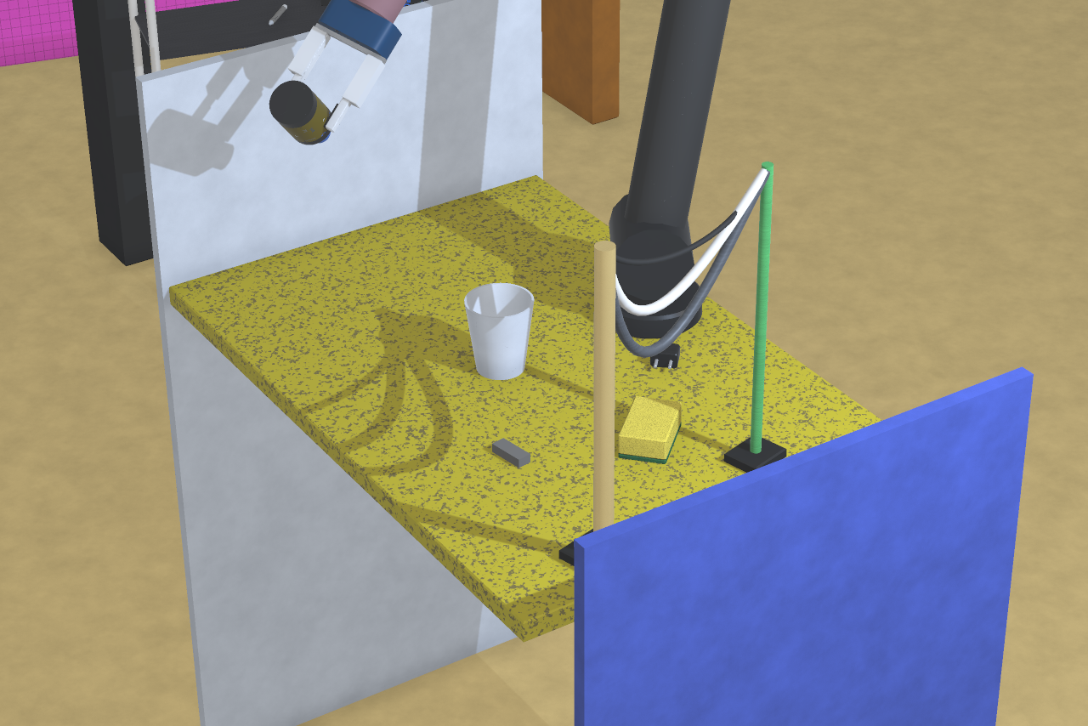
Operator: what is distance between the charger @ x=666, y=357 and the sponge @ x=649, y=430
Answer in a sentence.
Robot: In the real scene, the charger @ x=666, y=357 and the sponge @ x=649, y=430 are separated by 0.21 m, point to point.
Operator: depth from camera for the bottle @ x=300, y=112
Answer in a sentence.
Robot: Looking through the camera, the bottle @ x=300, y=112 is about 3.28 m away.
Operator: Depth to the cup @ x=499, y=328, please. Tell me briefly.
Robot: The cup @ x=499, y=328 lies at roughly 3.31 m from the camera.
